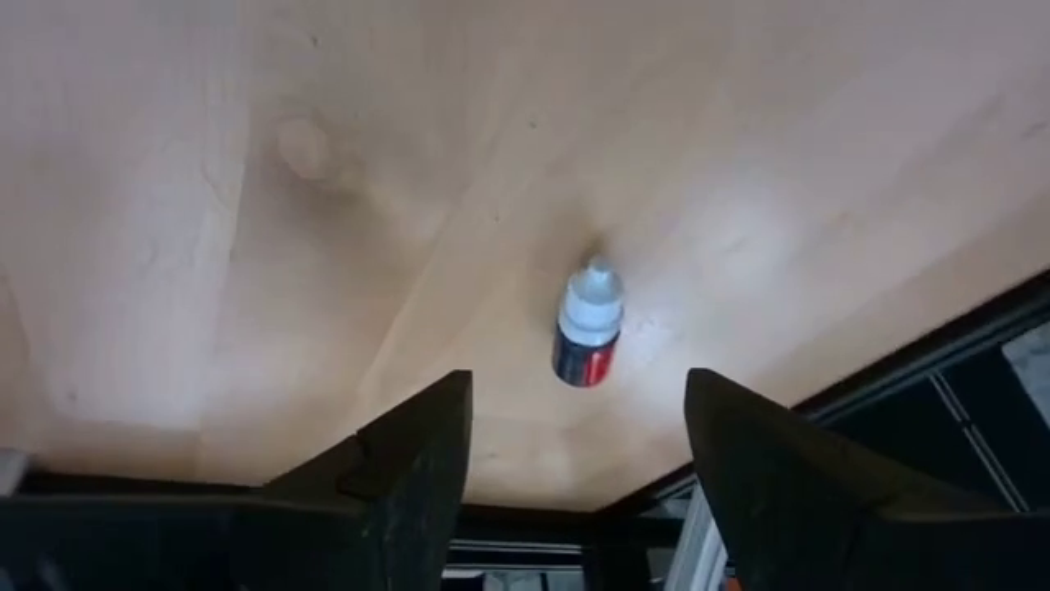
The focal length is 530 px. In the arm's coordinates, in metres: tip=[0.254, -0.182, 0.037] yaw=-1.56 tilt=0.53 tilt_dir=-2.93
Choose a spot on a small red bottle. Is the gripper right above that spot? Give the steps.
Small red bottle: at (588, 329)
Spot straight below the gripper: (548, 238)
Offset right in the picture ≈ 0.010 m
Offset up in the picture ≈ -0.022 m
Picture right, in the arm's axes = (cos(yaw), sin(yaw)) = (cos(-1.56), sin(-1.56)) = (0.011, -1.000)
Picture up, in the arm's axes = (-sin(yaw), cos(yaw)) = (1.000, 0.011)
Move = offset right × picture right + offset up × picture up = 0.010 × (0.011, -1.000) + (-0.022) × (1.000, 0.011) = (-0.022, -0.010) m
Target = tip + move = (0.254, -0.182) + (-0.022, -0.010) = (0.232, -0.192) m
Length of the move = √((-0.022)² + (-0.010)²) = 0.024 m
Lined up (within 0.02 m)? 0.024 ≥ 0.02, so no
